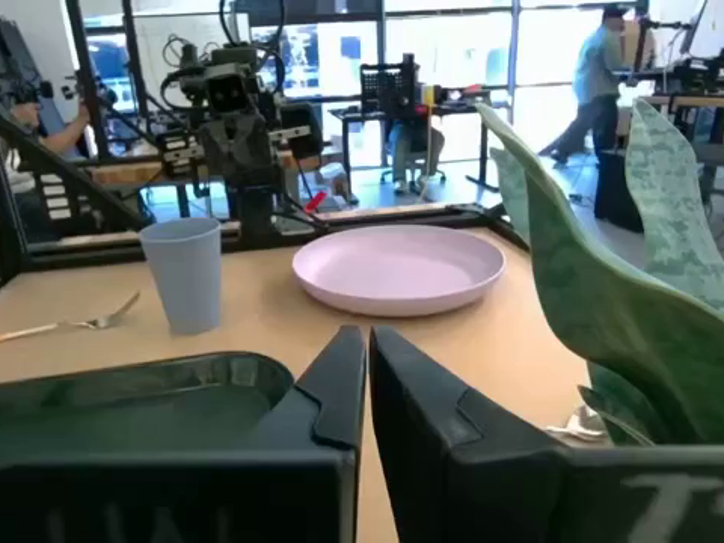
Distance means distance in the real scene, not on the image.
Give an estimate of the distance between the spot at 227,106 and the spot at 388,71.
4.28 m
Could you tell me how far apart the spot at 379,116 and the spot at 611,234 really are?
roughly 2.23 m
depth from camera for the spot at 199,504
That's 0.03 m.
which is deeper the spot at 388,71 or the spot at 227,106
The spot at 388,71 is further.
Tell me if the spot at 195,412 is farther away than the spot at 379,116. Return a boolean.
false
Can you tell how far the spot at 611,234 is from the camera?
The depth is 3.55 m.
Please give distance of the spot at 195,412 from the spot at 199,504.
roughly 0.38 m
